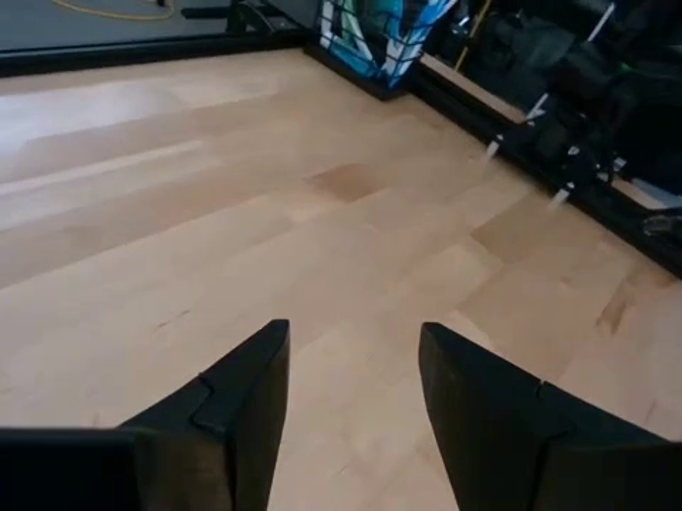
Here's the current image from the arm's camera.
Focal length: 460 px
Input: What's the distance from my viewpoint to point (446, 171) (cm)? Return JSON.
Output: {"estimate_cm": 55.7}
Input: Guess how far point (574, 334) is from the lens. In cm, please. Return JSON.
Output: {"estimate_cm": 42.1}
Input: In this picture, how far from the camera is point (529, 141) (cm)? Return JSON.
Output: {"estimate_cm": 62.1}
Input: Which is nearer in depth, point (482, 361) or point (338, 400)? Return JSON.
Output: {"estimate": "point (482, 361)"}
